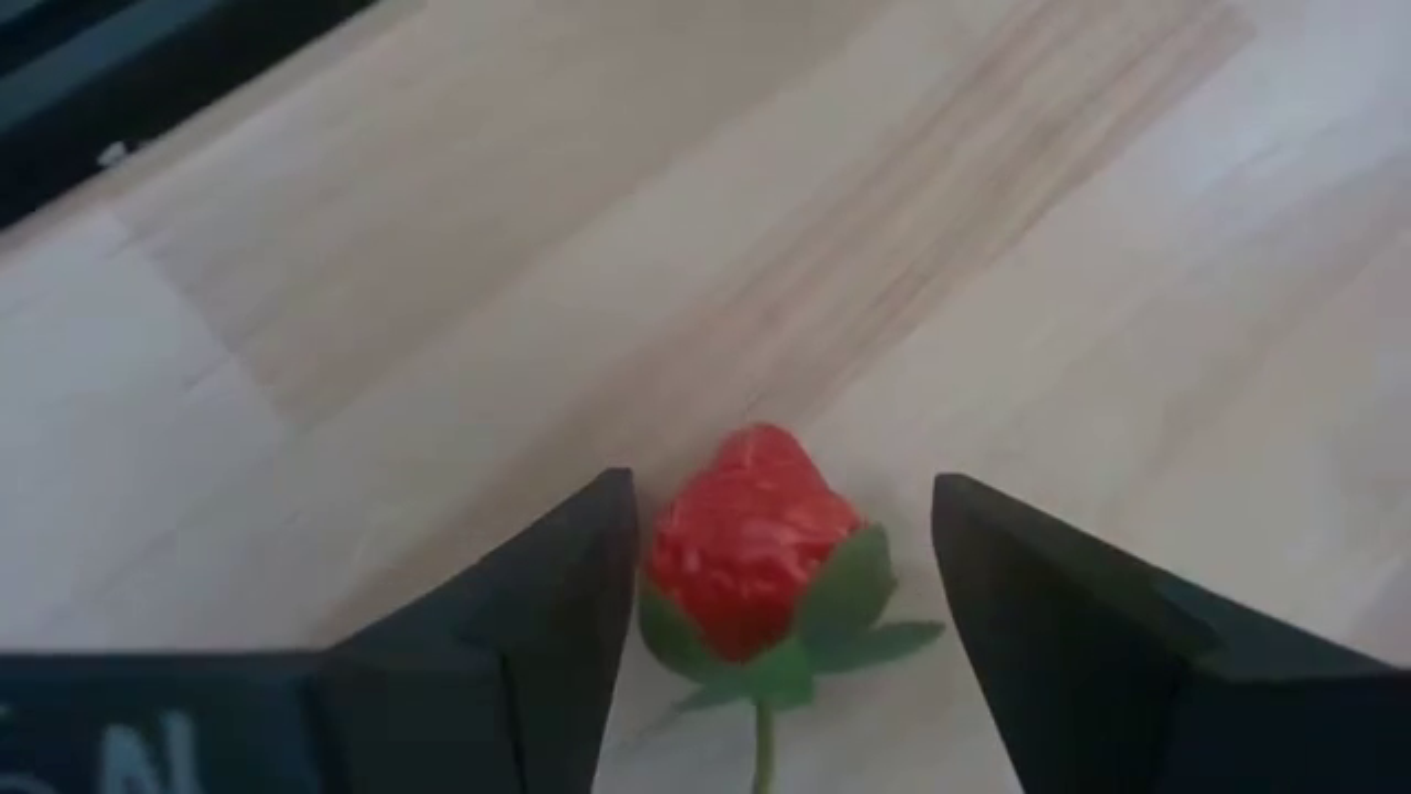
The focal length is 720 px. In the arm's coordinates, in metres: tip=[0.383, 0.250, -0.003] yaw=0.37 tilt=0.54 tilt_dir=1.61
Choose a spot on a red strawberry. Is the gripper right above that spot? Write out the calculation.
Red strawberry: at (750, 537)
Going straight down, the gripper lands at: (773, 516)
Gap right in the picture ≈ -0.007 m
Gap up in the picture ≈ -0.002 m
Picture right, in the arm's axes = (cos(yaw), sin(yaw)) = (cos(0.37), sin(0.37)) = (0.932, 0.362)
Picture up, in the arm's axes = (-sin(yaw), cos(yaw)) = (-0.362, 0.932)
Move = gap right * picture right + gap up * picture up = -0.007 * (0.932, 0.362) + (-0.002) * (-0.362, 0.932) = (-0.006, -0.004) m
Target = tip + move = (0.383, 0.250) + (-0.006, -0.004) = (0.377, 0.246) m
Length of the move = sqrt((-0.006)^2 + (-0.004)^2) = 0.007 m
Lined up (within 0.02 m)? 0.007 < 0.02, so yes
